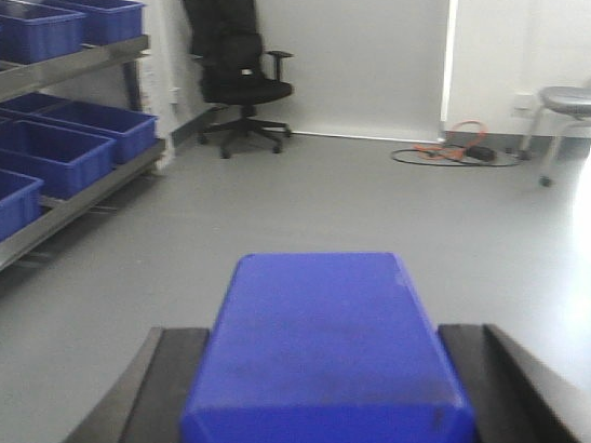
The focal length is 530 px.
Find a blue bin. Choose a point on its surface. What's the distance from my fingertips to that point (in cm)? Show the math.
Where the fingertips would meet: pixel (324, 349), depth ≈ 12.0 cm
Blue bin: pixel (327, 390), depth ≈ 8.3 cm
Ahead = object depth - fingertip depth = 8.3 - 12.0 = -3.7 cm
Right of the fingertips ≈ 0.1 cm
Down from the fingertips ≈ -0.3 cm
Total distance = sqrt(ahead^2 + right^2 + down^2) = sqrt((-3.7)^2 + 0.1^2 + (-0.3)^2) = 3.7 cm
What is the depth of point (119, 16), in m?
2.43
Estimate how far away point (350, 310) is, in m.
0.10
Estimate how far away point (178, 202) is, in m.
2.66
